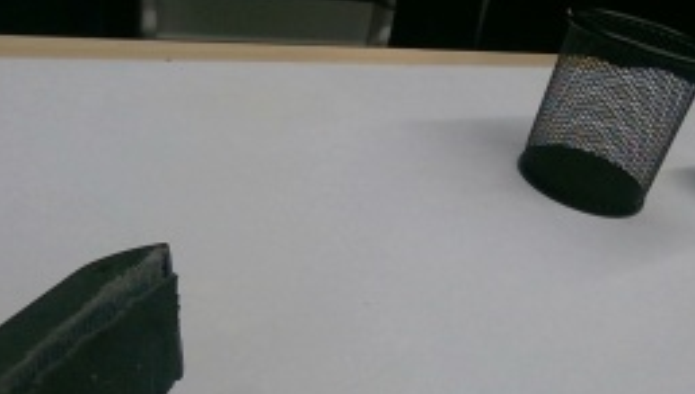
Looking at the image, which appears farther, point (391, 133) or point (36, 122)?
point (391, 133)

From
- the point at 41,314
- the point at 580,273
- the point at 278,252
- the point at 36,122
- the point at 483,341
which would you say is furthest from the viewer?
the point at 36,122

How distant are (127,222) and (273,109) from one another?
0.146 metres

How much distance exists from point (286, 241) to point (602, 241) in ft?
0.571

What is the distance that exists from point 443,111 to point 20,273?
29.4 centimetres

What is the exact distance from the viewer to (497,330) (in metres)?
0.233

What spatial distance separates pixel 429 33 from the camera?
218.0cm

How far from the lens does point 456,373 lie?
20.9 centimetres

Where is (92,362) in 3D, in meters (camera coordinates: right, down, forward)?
(-0.029, 0.019, 0.069)

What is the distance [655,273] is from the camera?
0.293 metres

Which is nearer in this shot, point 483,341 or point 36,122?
point 483,341

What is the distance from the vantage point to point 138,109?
0.345 m

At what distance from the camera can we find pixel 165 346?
0.085 meters

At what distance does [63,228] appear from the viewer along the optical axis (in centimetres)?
24.5

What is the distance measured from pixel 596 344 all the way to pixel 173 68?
1.025ft

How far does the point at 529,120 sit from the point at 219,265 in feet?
0.995

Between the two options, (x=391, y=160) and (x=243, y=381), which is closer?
(x=243, y=381)

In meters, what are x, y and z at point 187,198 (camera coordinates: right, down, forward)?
(-0.072, 0.001, 0.277)

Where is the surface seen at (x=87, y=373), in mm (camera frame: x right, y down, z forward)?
(-29, 20, 68)

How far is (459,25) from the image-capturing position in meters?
2.215

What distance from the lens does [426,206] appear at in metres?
0.308

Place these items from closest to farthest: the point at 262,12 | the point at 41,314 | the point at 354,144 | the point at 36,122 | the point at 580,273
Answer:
the point at 41,314 → the point at 580,273 → the point at 36,122 → the point at 354,144 → the point at 262,12

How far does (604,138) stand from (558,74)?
1.85 inches
